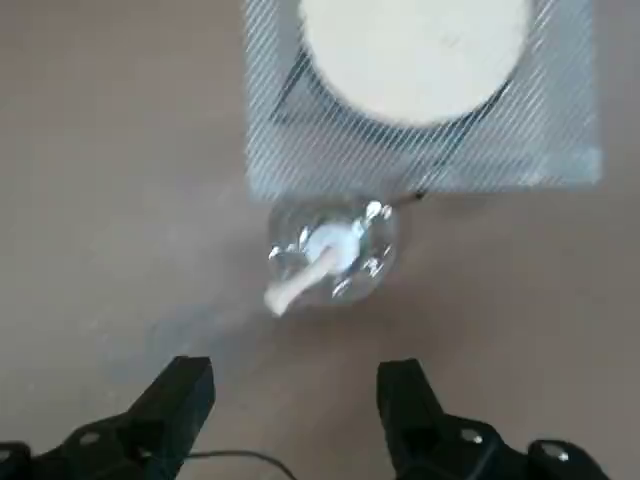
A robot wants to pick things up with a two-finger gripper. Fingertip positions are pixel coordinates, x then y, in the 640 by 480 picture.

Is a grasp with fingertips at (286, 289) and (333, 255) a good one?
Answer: No

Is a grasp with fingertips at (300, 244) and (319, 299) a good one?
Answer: Yes

